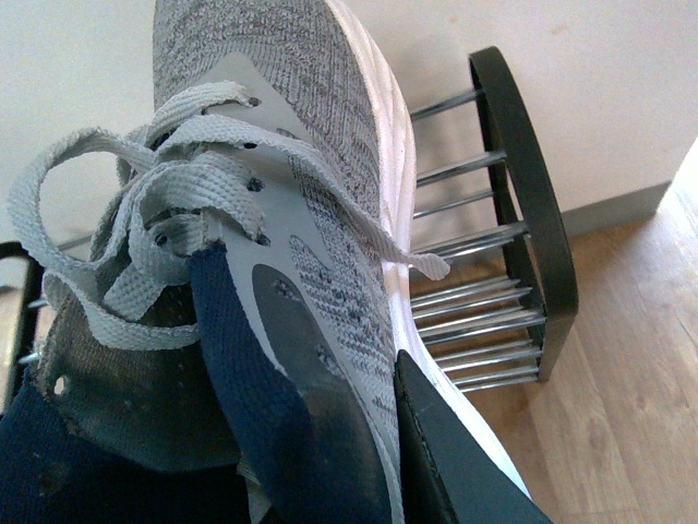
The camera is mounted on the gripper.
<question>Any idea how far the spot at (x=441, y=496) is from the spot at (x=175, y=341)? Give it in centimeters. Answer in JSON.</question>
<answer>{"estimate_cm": 5.3}</answer>
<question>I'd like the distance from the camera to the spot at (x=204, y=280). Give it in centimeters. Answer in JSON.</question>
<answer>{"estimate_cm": 6.6}</answer>
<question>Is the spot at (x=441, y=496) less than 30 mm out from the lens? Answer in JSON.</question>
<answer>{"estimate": false}</answer>
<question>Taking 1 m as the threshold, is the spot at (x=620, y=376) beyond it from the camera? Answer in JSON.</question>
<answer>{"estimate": false}</answer>
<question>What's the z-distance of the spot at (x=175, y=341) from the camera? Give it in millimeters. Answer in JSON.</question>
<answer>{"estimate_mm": 80}</answer>
